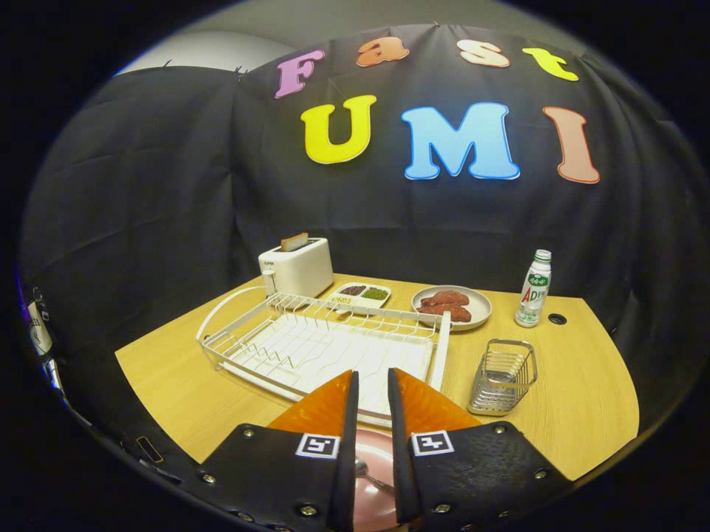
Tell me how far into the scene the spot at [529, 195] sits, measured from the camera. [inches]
About 20.4 in.

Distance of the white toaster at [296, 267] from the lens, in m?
About 0.607 m.

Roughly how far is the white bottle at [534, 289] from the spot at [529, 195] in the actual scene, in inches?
About 12.8 in.

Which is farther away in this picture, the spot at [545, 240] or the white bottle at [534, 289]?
The spot at [545, 240].

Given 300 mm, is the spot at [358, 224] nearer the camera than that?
No.

